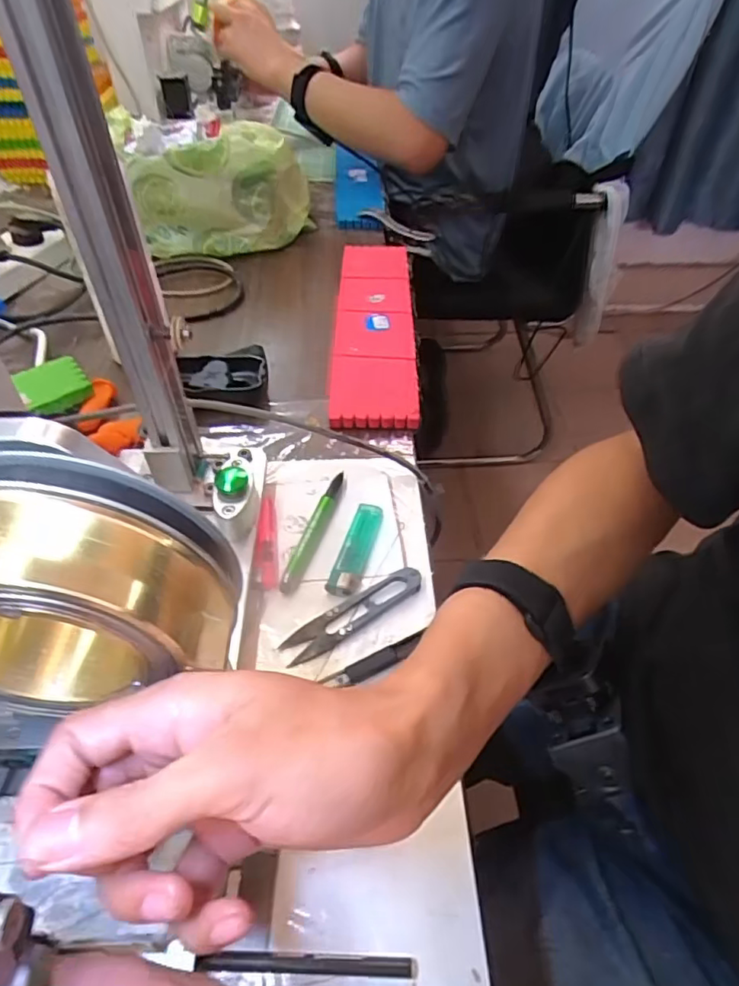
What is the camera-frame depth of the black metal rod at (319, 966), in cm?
25.1
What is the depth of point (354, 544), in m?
0.407
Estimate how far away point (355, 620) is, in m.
0.370
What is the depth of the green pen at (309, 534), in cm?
42.6
